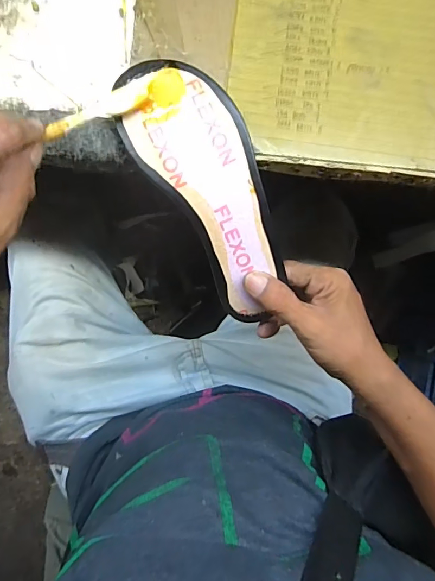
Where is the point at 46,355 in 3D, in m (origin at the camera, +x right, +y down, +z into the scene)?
(-0.205, 0.078, 0.500)

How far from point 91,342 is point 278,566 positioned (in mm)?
328

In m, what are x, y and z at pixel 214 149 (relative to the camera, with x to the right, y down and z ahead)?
(-0.002, -0.107, 0.317)

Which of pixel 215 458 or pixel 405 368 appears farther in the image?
pixel 405 368

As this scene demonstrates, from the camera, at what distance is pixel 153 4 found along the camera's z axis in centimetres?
33.1

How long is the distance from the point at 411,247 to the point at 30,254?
538 millimetres

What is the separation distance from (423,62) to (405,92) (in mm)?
29

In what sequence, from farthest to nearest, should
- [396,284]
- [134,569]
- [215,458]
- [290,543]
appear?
[396,284]
[215,458]
[290,543]
[134,569]

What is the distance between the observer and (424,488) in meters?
0.361

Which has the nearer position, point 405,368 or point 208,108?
point 208,108

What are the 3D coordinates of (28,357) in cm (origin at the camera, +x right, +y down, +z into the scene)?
(-22.8, 8.0, 50.2)

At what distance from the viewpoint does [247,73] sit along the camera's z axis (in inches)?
13.10

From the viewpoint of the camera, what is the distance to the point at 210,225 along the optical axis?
0.332 meters

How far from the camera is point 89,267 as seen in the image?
0.539 meters

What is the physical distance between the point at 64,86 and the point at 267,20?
0.172 meters

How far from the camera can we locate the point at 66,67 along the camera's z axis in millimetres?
335

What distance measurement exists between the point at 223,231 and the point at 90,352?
26.6 cm

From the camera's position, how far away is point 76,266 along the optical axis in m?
0.524

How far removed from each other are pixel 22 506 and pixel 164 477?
96.6 centimetres

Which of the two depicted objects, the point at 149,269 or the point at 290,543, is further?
the point at 149,269

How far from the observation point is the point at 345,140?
33.1 centimetres

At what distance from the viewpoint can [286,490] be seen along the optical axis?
1.150 ft

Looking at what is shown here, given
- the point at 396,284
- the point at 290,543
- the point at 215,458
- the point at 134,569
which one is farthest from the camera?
the point at 396,284
